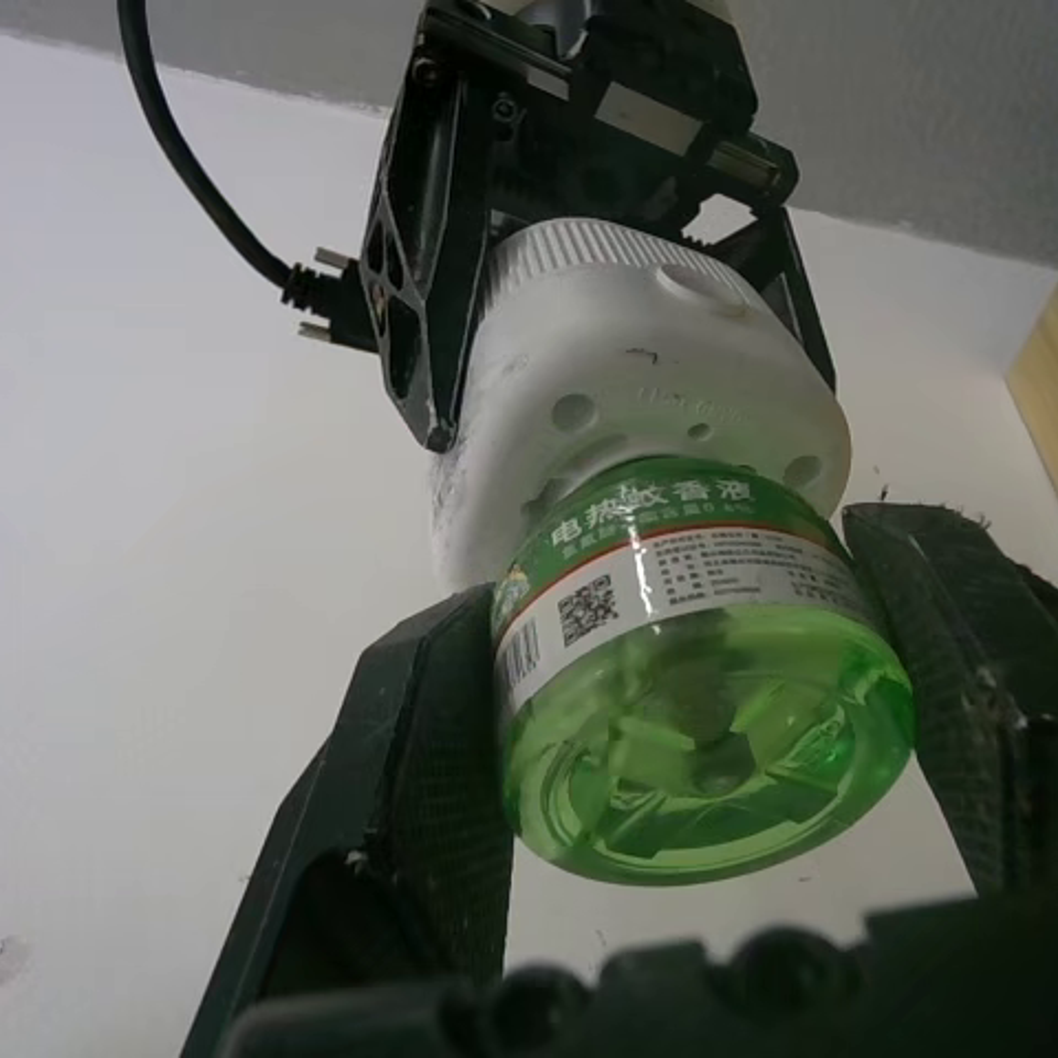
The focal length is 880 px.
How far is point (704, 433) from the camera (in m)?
0.115
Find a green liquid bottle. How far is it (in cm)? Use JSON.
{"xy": [693, 662], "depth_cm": 7.7}
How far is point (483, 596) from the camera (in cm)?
10.1
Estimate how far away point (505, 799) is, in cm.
8.3
